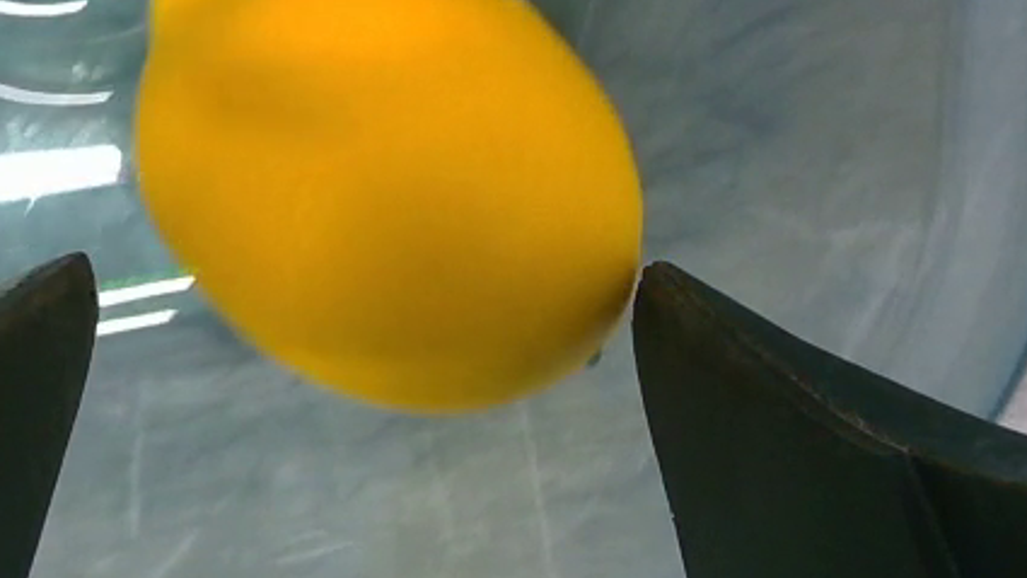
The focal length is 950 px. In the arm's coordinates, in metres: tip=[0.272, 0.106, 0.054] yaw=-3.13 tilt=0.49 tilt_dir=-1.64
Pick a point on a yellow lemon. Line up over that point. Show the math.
Yellow lemon: at (385, 165)
Going straight down, the gripper lands at: (356, 284)
Error right in the image ≈ 0.004 m
Error up in the image ≈ 0.025 m
Image right, in the arm's axes = (cos(yaw), sin(yaw)) = (cos(-3.13), sin(-3.13)) = (-1.000, -0.012)
Image up, in the arm's axes = (-sin(yaw), cos(yaw)) = (0.012, -1.000)
Move = error right × image right + error up × image up = 0.004 × (-1.000, -0.012) + 0.025 × (0.012, -1.000) = (-0.004, -0.025) m
Target = tip + move = (0.272, 0.106) + (-0.004, -0.025) = (0.268, 0.081) m
Distance to move = √((-0.004)² + (-0.025)²) = 0.025 m
Lined up before moving (within 0.02 m)? 0.025 ≥ 0.02, so no
